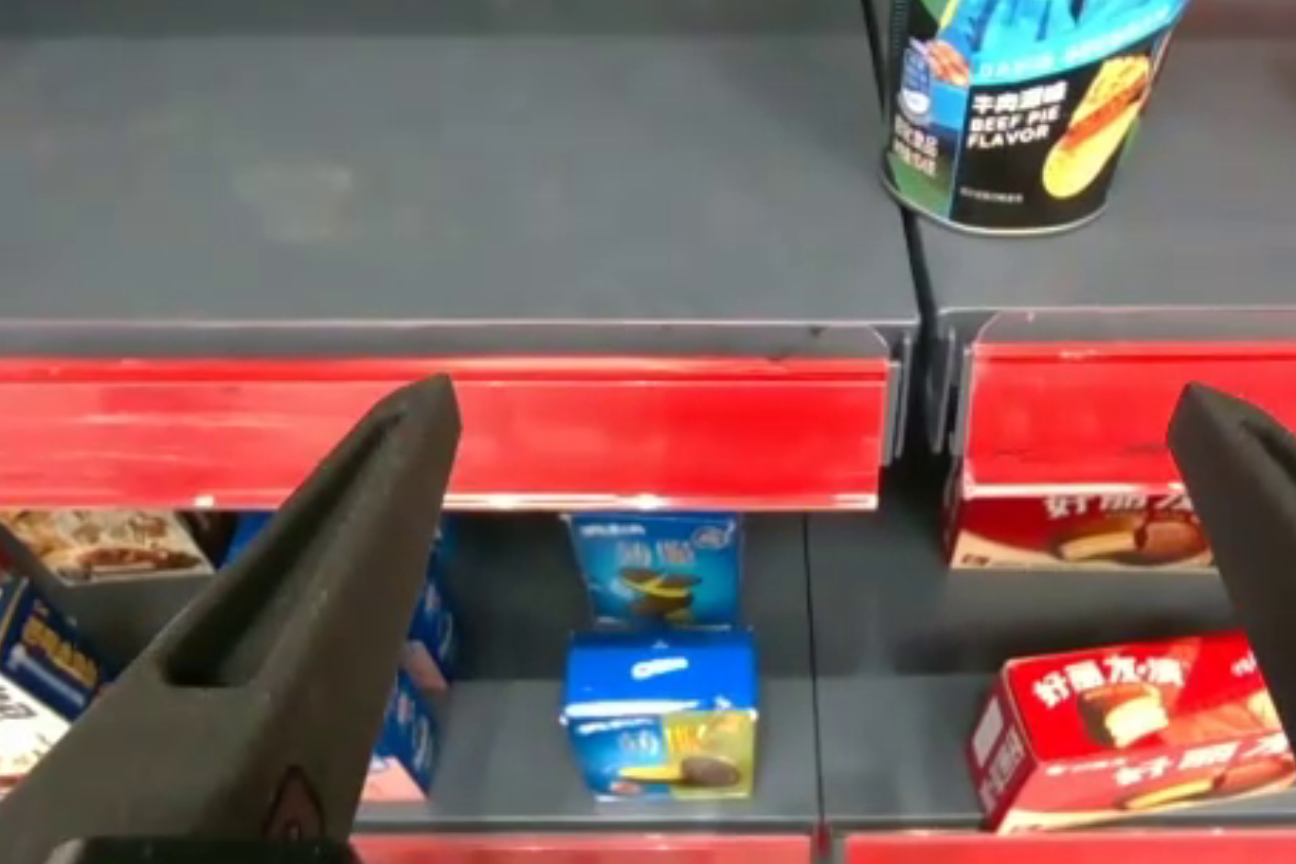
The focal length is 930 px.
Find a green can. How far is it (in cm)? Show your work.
Pixel: (1033, 9)
Endpoints: (893, 74), (1151, 82)
Span in the image = sqrt((1151 - 893)^2 + (82 - 74)^2) = 258 px
True span: about 6.2 cm
Distance = focal length * true span / span in the image = 930 * 6.2 / 258 = 22.3 cm
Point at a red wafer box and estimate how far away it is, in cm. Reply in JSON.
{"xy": [1129, 731], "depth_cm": 47.7}
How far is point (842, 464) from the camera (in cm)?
23.9
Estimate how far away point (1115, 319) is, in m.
0.23
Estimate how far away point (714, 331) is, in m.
0.23
